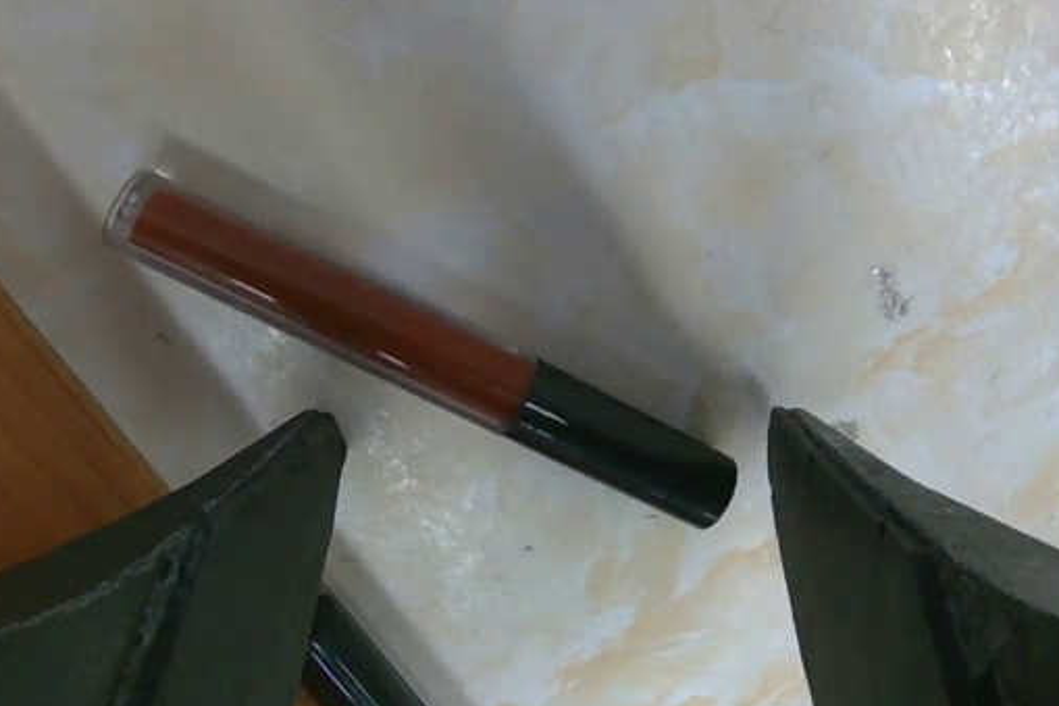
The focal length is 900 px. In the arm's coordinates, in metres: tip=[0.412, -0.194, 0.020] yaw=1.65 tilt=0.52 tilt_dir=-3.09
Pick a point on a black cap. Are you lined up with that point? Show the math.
Black cap: at (587, 430)
Where the gripper would land: (549, 412)
Gap right in the image ≈ 0.006 m
Gap up in the image ≈ 0.000 m
Image right, in the arm's axes = (cos(yaw), sin(yaw)) = (cos(1.65), sin(1.65)) = (-0.079, 0.997)
Image up, in the arm's axes = (-sin(yaw), cos(yaw)) = (-0.997, -0.079)
Move = gap right × image right + gap up × image up = 0.006 × (-0.079, 0.997) + 0.000 × (-0.997, -0.079) = (0.000, 0.006) m
Goal = tip + move = (0.412, -0.194) + (0.000, 0.006) = (0.412, -0.188) m
Length of the move = √(0.000² + 0.006²) = 0.006 m
Lined up (within 0.02 m)? 0.006 < 0.02, so yes
